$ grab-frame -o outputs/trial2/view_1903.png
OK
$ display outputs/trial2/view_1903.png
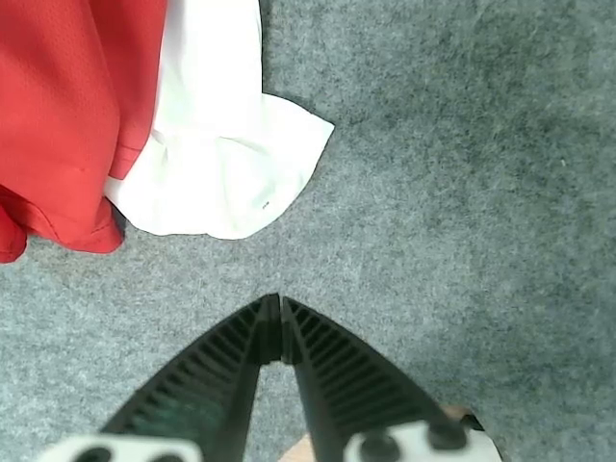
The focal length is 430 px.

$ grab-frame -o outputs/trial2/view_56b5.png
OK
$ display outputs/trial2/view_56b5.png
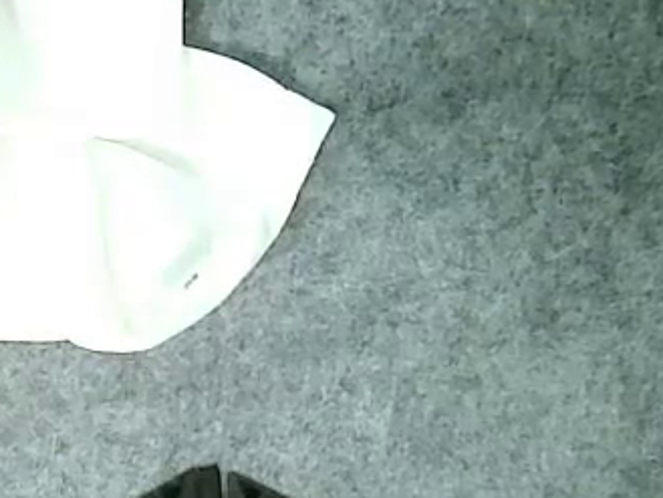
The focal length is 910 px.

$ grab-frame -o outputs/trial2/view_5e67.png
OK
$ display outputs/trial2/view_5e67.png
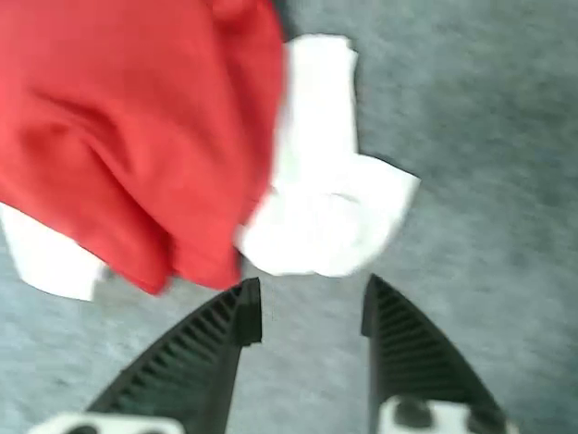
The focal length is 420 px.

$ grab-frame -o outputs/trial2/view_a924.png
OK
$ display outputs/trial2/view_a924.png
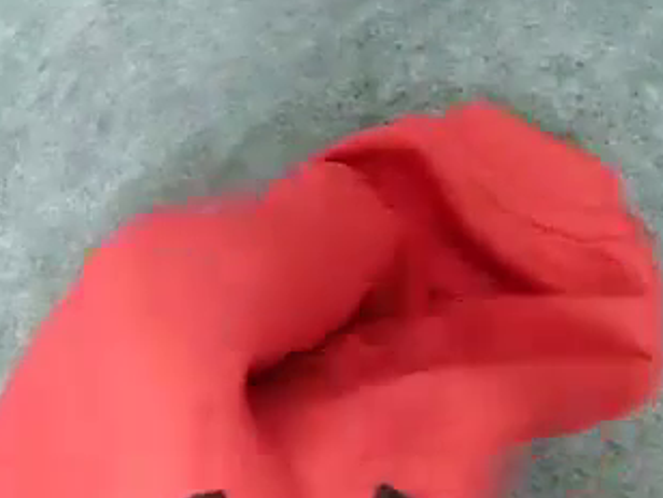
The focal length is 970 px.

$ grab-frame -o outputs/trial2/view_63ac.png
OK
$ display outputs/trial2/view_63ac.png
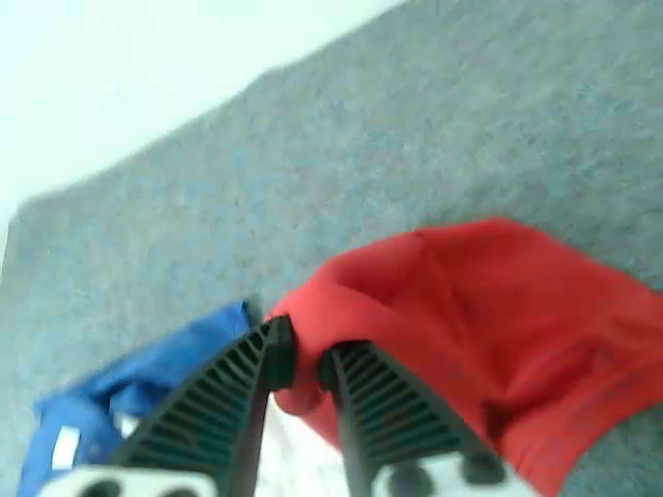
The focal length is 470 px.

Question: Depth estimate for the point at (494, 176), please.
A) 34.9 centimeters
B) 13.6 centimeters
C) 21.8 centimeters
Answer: A

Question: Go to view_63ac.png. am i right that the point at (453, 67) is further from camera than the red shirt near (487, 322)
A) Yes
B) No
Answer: A

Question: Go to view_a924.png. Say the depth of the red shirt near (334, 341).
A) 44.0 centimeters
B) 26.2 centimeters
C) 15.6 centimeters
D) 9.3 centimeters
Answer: B

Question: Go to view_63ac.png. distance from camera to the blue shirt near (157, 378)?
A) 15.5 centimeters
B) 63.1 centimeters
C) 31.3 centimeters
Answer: C

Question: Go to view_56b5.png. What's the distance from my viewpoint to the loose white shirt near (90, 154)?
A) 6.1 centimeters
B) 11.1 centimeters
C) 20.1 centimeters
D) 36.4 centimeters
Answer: C

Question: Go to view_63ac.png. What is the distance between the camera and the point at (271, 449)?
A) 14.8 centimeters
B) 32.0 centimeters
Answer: B

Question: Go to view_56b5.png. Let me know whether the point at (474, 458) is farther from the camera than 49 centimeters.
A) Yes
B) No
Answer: B

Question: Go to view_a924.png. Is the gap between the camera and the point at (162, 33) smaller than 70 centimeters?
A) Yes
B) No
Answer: A

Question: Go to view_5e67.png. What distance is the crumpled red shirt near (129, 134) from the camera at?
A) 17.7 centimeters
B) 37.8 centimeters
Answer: A

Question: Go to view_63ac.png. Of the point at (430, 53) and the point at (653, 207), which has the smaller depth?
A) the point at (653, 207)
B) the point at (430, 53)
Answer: A

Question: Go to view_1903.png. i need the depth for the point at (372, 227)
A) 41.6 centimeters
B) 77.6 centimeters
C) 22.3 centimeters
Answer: C

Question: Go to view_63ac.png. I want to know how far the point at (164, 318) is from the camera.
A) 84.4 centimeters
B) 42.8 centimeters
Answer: B

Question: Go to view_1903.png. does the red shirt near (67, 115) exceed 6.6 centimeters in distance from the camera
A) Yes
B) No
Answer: A

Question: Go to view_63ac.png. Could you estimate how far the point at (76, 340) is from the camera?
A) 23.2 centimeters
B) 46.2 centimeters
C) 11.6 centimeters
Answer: B

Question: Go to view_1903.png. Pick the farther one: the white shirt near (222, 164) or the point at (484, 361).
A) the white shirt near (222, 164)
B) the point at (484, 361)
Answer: B

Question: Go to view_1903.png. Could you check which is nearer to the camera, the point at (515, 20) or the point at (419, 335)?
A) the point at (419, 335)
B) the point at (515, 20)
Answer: B

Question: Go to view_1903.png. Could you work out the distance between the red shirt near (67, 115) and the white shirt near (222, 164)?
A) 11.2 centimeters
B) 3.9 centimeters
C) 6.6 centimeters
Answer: C

